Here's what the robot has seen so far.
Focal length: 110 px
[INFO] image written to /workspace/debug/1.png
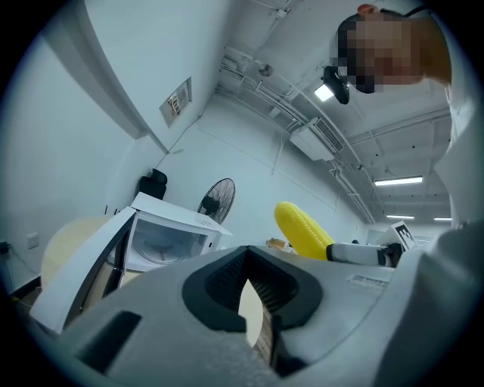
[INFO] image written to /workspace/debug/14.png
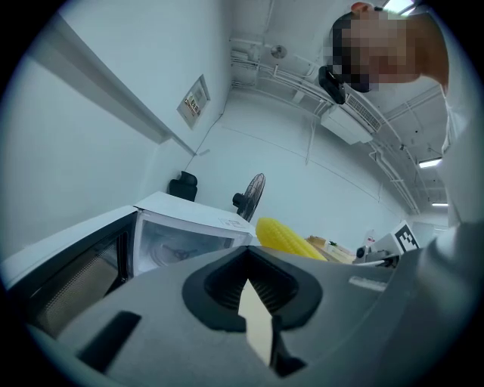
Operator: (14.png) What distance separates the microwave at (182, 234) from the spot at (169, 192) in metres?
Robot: 1.01 m.
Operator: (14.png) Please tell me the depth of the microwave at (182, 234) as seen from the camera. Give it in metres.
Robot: 0.52 m.
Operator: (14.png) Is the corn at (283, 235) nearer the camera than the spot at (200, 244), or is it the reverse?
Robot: The corn at (283, 235).
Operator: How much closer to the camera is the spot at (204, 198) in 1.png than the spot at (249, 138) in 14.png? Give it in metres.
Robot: 0.43 m.
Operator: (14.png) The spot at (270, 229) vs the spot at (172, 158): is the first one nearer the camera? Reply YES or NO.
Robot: YES.
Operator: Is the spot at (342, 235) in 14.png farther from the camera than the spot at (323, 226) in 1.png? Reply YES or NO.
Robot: NO.
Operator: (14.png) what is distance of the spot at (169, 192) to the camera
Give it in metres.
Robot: 1.29 m.
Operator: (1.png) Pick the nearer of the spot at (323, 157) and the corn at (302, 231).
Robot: The corn at (302, 231).
